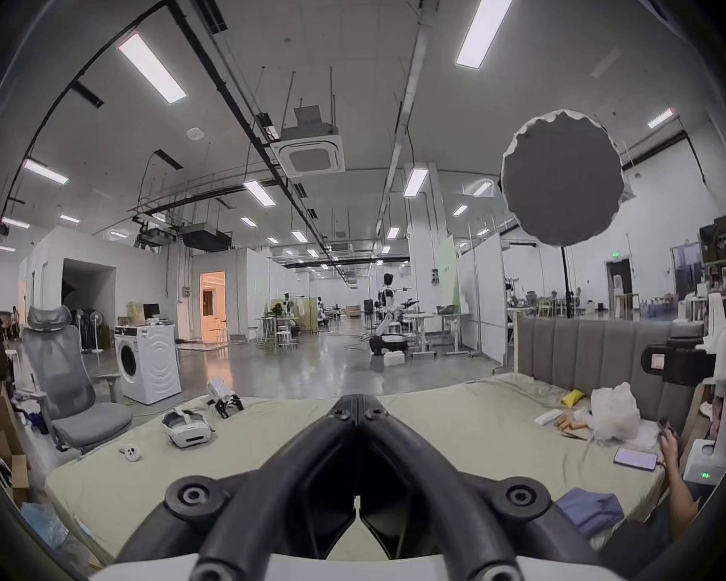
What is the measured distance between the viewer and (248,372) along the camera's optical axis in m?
3.502

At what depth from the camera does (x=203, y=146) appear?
14.795 ft

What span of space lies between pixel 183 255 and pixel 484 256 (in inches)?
330.16

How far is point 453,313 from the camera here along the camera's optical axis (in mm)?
4005

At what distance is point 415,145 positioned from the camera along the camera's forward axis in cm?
565.5

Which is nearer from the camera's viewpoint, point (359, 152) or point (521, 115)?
point (521, 115)

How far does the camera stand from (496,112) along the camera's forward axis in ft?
12.821

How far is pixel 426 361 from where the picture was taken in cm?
371.6

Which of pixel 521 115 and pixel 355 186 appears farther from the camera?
pixel 355 186

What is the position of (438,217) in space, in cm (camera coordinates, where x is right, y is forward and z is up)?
(218.9, 651.9, 211.4)

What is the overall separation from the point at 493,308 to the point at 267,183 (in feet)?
16.347

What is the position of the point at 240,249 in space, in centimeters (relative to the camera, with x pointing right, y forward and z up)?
(-391.5, 693.8, 132.4)

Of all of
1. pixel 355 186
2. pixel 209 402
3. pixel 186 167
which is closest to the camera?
pixel 209 402

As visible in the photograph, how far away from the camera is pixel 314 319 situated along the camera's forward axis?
24.302ft

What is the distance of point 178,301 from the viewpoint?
19.699ft

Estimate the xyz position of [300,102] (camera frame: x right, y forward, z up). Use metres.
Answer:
(-1.310, 3.928, 4.034)

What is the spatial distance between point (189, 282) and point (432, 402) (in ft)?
27.301

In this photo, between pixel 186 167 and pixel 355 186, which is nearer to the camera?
pixel 186 167

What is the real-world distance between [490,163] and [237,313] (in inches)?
361.10

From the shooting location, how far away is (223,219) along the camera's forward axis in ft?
23.247

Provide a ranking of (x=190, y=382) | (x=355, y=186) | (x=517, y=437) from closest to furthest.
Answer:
(x=517, y=437), (x=190, y=382), (x=355, y=186)

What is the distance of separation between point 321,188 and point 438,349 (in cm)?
635.0

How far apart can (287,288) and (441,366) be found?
5.935 meters
